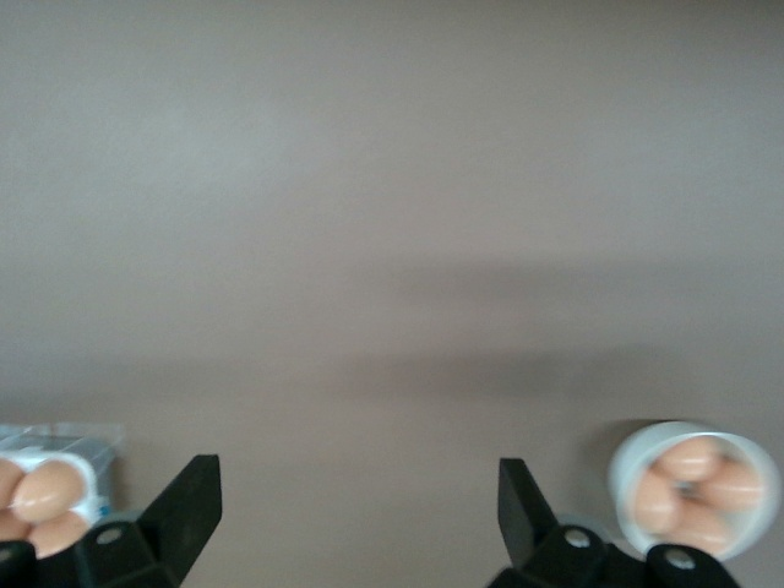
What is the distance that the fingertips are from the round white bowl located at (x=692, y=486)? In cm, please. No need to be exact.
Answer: Around 37 cm to the round white bowl located at (x=692, y=486).
